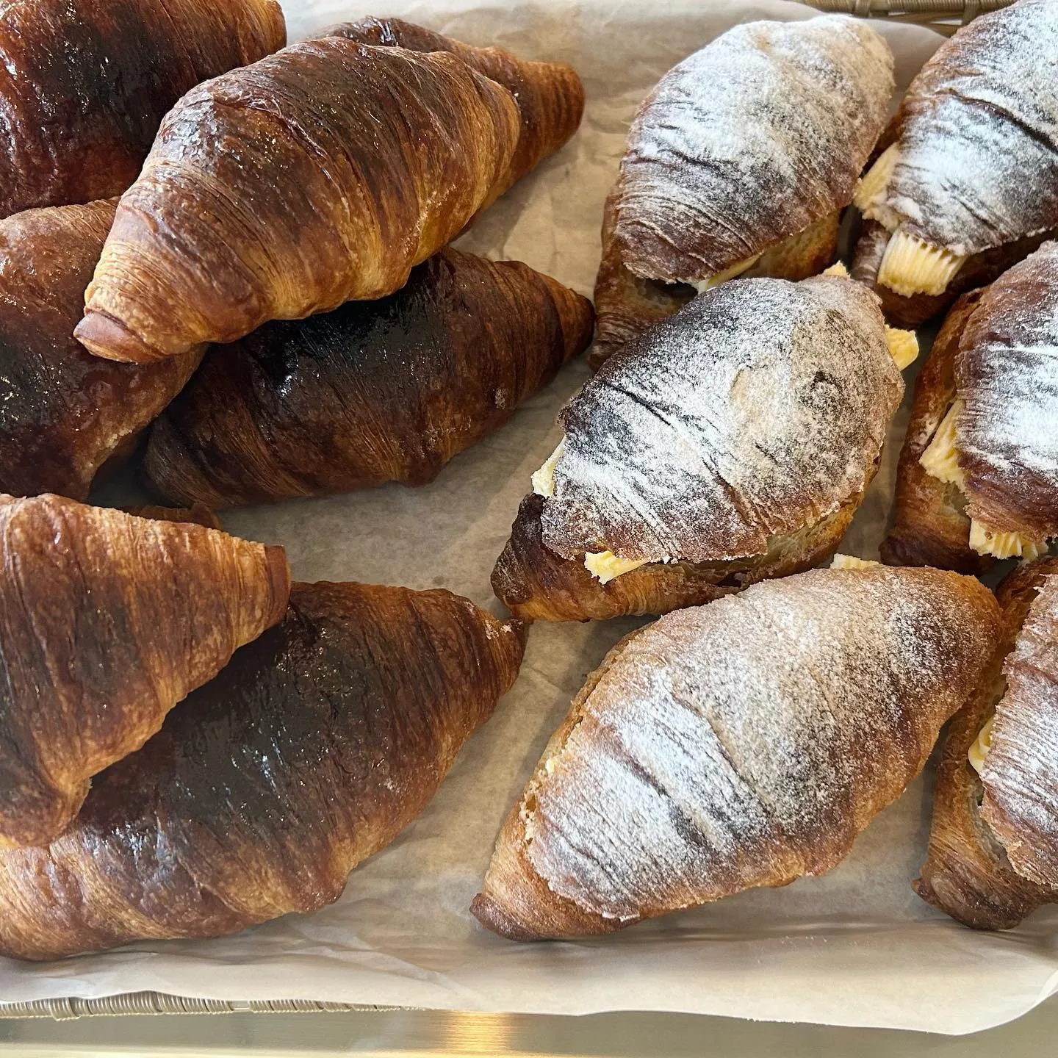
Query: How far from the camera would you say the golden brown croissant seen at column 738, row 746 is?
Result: 36.2 cm
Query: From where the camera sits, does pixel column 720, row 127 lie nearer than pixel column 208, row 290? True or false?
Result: False
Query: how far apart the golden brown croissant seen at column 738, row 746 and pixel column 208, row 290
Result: 17.3 cm
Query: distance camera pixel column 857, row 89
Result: 41.7 cm
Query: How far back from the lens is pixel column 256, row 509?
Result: 43.9 cm
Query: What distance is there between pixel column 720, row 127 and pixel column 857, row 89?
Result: 4.4 cm
